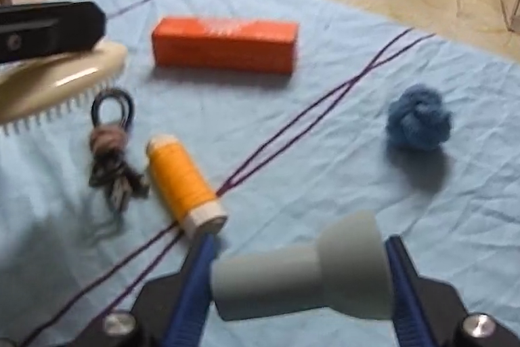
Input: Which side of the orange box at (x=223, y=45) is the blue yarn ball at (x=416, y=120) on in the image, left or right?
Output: right
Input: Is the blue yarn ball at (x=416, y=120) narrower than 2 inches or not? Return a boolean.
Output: true
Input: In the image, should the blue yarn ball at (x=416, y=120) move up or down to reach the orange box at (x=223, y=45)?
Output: up
